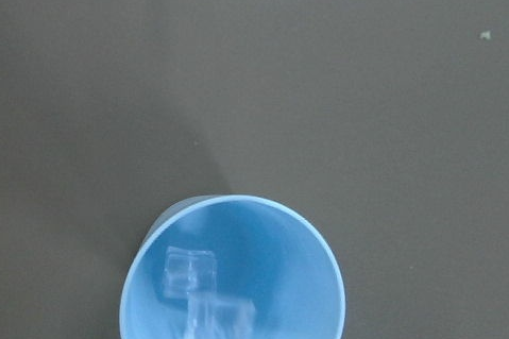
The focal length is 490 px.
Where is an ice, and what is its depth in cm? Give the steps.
Pixel: (189, 273)
Edge pixels: (164, 273), (216, 273)
Span in the image = 216 - 164 = 52 px
True span ~ 2.5 cm
Depth = focal length * true span / span in the image = 490 * 2.5 / 52 = 23.6 cm
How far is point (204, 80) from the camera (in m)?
0.245
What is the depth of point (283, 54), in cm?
25.0
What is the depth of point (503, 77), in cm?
26.6
